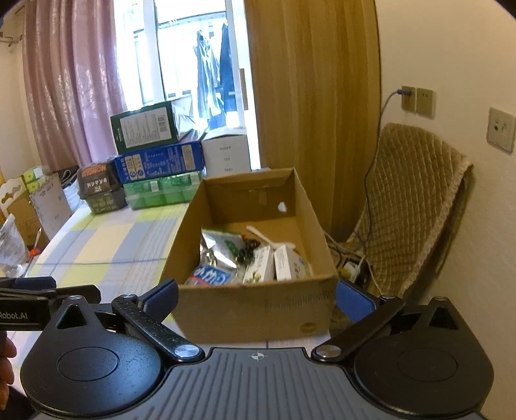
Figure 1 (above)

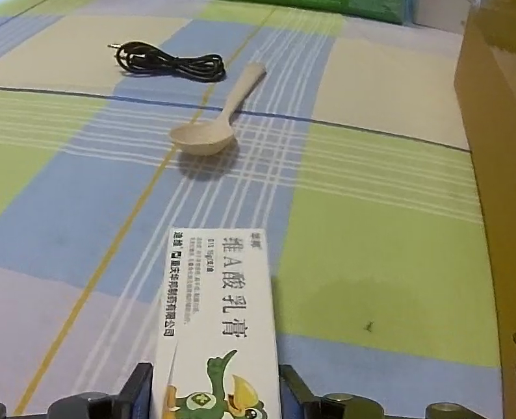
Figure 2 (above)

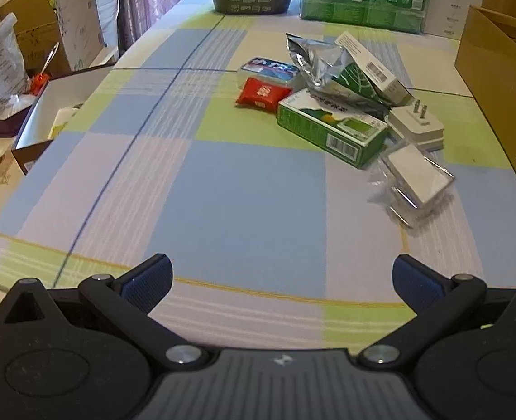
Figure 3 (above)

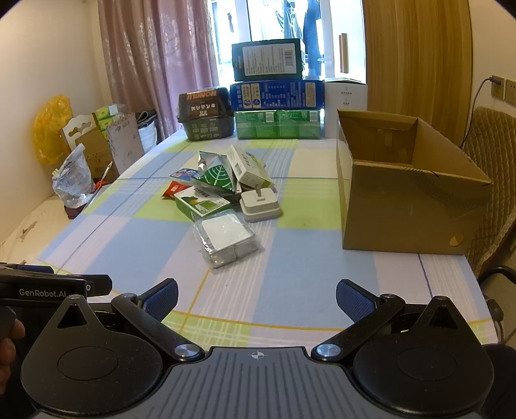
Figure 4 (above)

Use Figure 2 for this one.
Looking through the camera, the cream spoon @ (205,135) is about 0.285 m away.
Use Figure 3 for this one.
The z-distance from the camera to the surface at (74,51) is 1.031 m.
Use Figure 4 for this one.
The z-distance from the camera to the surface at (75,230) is 0.432 m.
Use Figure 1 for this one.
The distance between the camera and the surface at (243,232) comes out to 0.570 m.
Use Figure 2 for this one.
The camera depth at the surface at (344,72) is 0.387 m.
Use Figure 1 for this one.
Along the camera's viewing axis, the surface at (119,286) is 0.449 m out.
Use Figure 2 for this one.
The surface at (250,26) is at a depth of 0.460 m.
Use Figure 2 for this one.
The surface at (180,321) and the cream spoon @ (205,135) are 0.163 m apart.
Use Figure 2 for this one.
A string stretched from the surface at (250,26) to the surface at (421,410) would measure 0.396 m.
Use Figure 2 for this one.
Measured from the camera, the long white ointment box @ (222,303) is 0.147 m away.
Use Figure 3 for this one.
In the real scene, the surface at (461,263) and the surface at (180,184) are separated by 0.275 m, point to point.
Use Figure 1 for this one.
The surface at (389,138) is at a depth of 0.709 m.
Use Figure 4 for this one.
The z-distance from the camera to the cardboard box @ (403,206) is 0.264 m.
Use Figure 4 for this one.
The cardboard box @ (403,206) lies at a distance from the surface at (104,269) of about 0.446 m.
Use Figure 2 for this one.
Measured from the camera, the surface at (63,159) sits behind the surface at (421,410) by 0.109 m.
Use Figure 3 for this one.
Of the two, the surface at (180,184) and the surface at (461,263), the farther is the surface at (180,184).
